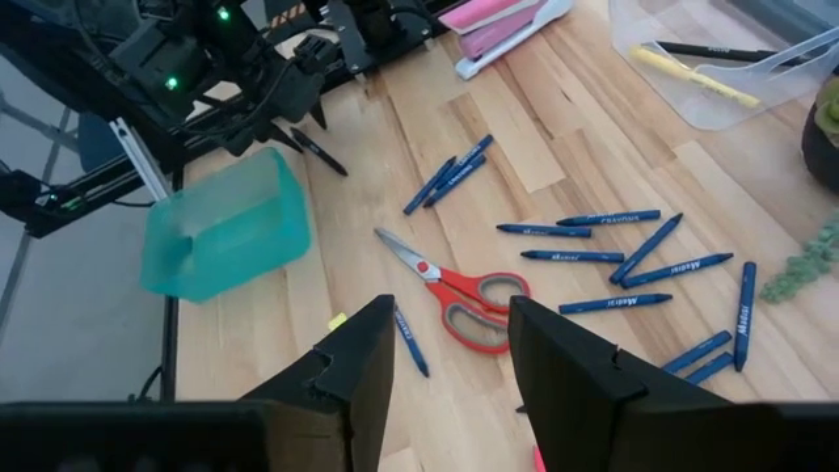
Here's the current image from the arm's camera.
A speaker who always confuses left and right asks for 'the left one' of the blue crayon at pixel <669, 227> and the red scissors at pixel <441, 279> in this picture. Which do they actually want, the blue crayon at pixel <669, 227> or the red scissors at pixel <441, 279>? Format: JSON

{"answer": "the blue crayon"}

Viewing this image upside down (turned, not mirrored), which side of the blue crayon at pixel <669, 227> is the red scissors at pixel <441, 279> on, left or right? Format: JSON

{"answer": "right"}

